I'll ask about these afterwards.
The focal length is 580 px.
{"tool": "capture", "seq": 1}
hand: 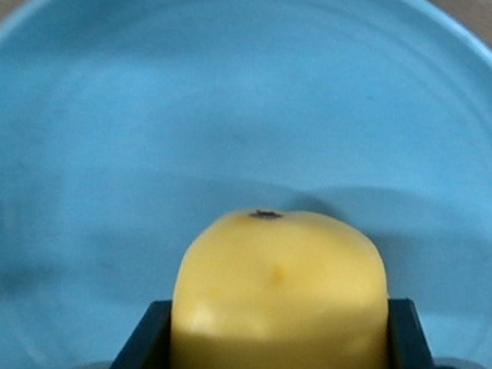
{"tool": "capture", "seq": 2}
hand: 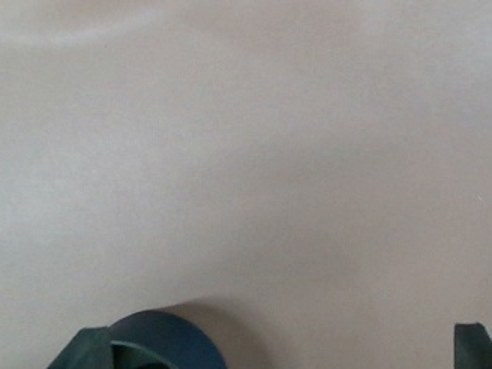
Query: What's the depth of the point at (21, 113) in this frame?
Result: Its depth is about 64.7 centimetres.
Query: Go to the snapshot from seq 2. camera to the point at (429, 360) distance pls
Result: Roughly 56.2 centimetres from the viewpoint.
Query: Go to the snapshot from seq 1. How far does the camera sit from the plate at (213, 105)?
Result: Estimated at 17.6 centimetres.
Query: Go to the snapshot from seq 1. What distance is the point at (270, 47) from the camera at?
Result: Its depth is about 16.3 centimetres.
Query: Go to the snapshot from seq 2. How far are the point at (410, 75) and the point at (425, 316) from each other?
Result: Looks like 23.2 centimetres.
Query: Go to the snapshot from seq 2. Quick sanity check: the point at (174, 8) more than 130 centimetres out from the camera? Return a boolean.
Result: False
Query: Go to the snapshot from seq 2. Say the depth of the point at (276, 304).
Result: I'd estimate 60.0 centimetres.
